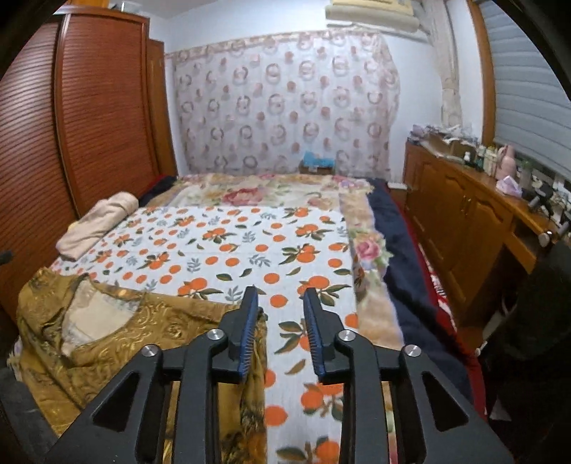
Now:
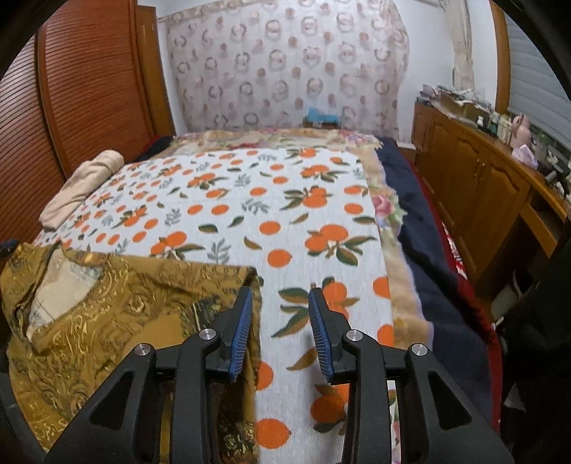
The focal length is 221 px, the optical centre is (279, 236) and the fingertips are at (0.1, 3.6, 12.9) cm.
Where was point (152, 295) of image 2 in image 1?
[187, 325]
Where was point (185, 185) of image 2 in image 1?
[200, 237]
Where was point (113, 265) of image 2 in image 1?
[150, 301]
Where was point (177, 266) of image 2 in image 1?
[206, 305]
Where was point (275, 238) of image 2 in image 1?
[276, 286]
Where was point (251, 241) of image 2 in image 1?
[258, 288]
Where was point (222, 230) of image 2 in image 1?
[236, 278]
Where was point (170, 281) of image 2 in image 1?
[202, 315]
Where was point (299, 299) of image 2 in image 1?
[292, 329]
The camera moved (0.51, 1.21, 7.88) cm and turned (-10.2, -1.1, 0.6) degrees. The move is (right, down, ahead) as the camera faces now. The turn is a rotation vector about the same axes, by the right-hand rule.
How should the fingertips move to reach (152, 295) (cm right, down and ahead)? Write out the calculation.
Same point in image 1: (187, 325)
Lens distortion: too large to triangulate
Estimated depth ≈ 15.0 cm
Right of the camera ≈ -10.0 cm
Down from the camera ≈ 4.6 cm
Offset = (right, down, depth) - fingertips = (-10.0, 4.6, 15.0) - (0.1, 3.6, 12.9) = (-10.1, 1.0, 2.1) cm
If I closed now, would that point be between the fingertips? no
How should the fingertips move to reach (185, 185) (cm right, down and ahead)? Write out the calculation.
Same point in image 1: (200, 237)
Lens distortion: too large to triangulate
Estimated depth ≈ 31.3 cm
Right of the camera ≈ -14.4 cm
Down from the camera ≈ -8.0 cm
Offset = (right, down, depth) - fingertips = (-14.4, -8.0, 31.3) - (0.1, 3.6, 12.9) = (-14.5, -11.6, 18.4) cm
If I closed now, would that point be between the fingertips? no
